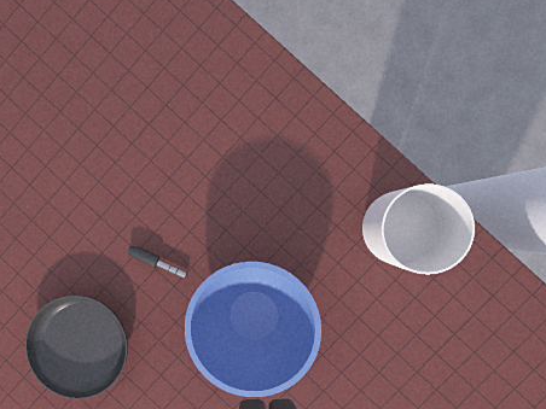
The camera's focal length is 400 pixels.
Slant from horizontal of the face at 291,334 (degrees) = 50
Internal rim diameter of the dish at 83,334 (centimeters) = 9.3
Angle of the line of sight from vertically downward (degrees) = 3
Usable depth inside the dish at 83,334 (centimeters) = 1.4
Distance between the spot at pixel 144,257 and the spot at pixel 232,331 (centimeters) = 10.6
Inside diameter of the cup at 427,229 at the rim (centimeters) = 6.5
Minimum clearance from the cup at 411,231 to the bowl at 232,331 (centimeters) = 6.6
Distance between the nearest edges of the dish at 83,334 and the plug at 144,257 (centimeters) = 4.9
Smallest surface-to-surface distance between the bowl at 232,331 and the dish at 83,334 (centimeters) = 6.6
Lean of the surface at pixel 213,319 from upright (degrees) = 40
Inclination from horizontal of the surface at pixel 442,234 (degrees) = 88
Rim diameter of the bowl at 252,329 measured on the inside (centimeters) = 10.0
